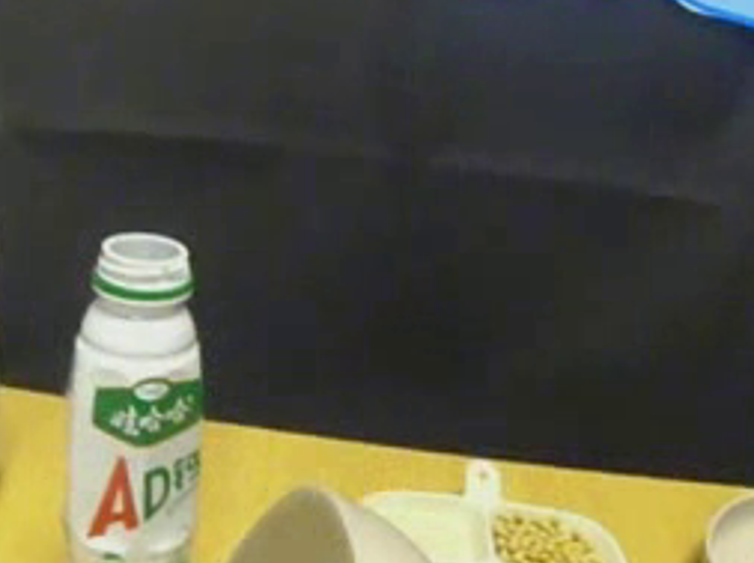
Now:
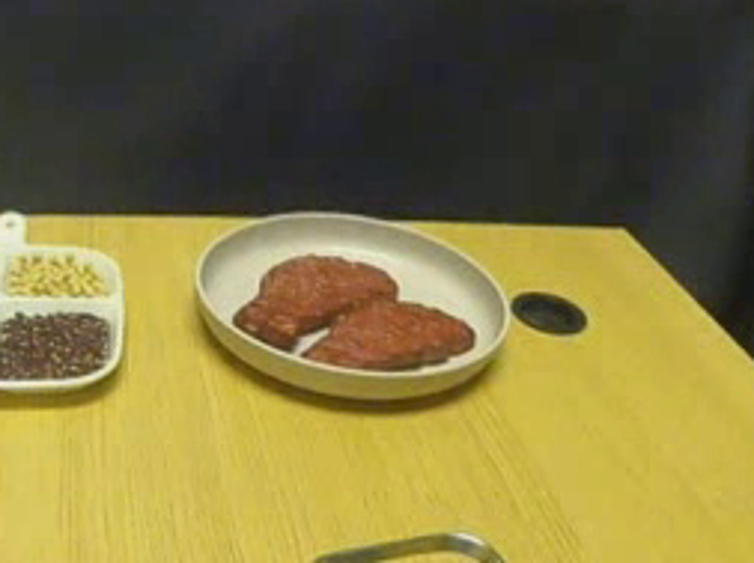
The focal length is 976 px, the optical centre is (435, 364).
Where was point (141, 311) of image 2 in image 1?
out of view
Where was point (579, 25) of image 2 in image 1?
out of view
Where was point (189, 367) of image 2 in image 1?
out of view
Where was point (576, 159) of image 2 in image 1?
out of view
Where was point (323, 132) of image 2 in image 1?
[747, 379]
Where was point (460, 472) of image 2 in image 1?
out of view
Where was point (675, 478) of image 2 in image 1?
out of view
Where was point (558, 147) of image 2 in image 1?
out of view
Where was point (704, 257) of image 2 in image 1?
out of view
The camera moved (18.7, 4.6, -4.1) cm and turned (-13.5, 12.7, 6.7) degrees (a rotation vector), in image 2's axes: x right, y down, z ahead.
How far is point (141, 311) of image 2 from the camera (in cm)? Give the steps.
Match in image 1: out of view, so can't triangulate
Estimated depth ≈ 59.4 cm
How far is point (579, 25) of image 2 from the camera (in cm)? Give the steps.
Match in image 1: out of view, so can't triangulate
Estimated depth ≈ 95.4 cm
